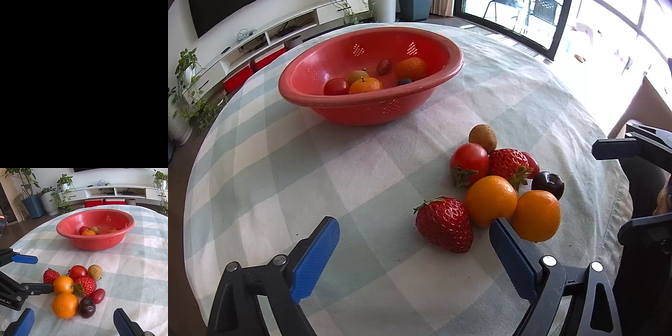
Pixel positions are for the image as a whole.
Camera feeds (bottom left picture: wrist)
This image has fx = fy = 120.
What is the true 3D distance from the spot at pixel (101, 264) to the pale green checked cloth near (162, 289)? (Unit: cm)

Looks like 12.8cm.

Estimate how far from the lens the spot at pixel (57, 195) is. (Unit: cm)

210.8cm.

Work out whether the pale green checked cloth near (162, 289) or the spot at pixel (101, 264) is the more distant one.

The spot at pixel (101, 264) is farther.

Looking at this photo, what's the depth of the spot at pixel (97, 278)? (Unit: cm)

20.5cm from the camera.

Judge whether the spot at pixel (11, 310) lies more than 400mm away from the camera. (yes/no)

no

